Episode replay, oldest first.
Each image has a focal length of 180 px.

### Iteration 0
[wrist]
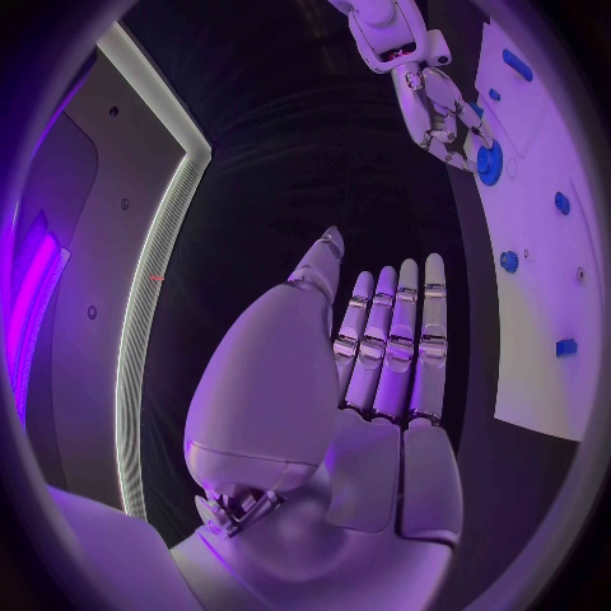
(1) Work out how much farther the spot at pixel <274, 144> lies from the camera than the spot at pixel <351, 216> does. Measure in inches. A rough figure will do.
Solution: 11

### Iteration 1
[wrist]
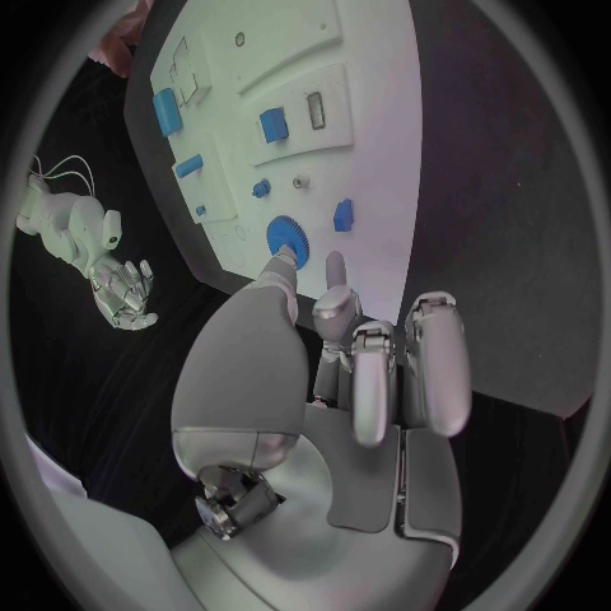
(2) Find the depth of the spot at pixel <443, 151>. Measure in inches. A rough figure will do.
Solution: 3
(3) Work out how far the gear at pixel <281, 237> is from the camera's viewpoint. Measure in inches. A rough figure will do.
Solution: 8
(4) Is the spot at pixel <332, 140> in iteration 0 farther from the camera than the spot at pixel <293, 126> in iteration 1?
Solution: Yes.
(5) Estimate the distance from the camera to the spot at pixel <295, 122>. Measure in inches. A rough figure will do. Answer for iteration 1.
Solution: 5
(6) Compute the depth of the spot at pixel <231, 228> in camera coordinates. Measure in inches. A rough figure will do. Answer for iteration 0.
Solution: 35
